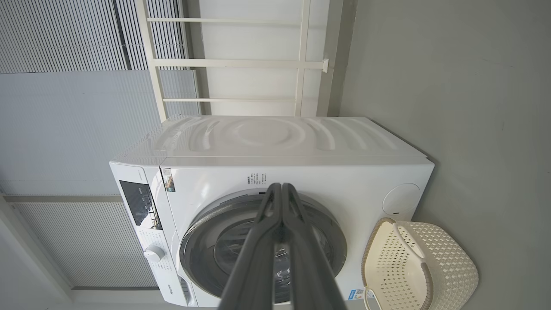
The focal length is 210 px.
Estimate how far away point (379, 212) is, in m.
0.56
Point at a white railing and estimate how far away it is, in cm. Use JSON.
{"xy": [301, 65], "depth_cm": 106.6}
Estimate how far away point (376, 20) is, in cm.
79.6
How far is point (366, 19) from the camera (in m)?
0.88
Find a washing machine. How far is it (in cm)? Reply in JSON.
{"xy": [196, 173], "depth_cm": 47.6}
